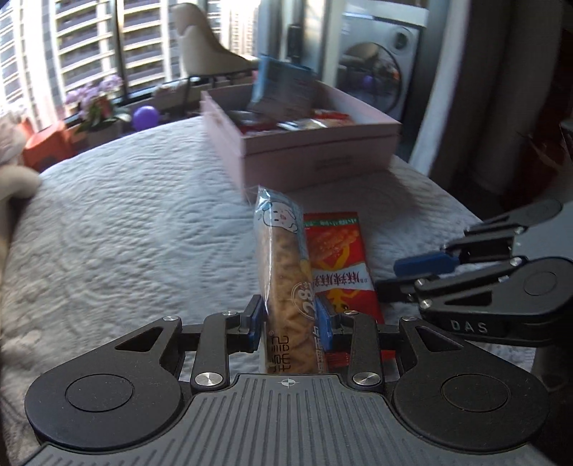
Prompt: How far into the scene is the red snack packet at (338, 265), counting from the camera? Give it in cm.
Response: 18.4 cm

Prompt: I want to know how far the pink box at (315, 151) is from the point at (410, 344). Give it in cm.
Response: 21.7 cm

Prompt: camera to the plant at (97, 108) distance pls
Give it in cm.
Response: 124.5 cm

